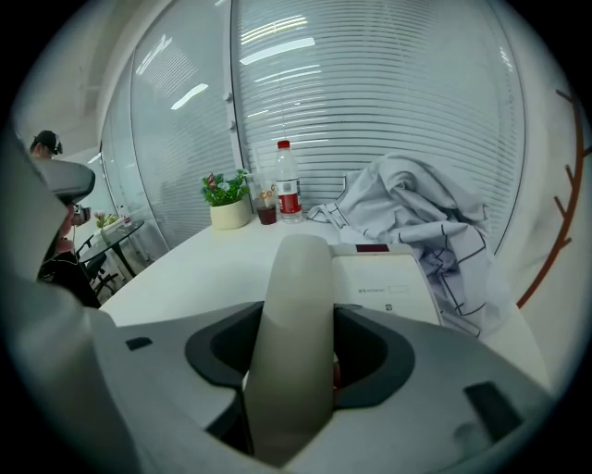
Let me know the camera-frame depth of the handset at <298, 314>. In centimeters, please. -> 9.5 centimetres
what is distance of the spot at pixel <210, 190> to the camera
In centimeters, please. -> 37.1 centimetres
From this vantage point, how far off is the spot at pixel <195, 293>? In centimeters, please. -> 19.9 centimetres
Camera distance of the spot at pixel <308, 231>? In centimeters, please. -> 35.2 centimetres
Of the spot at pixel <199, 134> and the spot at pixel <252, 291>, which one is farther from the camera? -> The spot at pixel <199, 134>
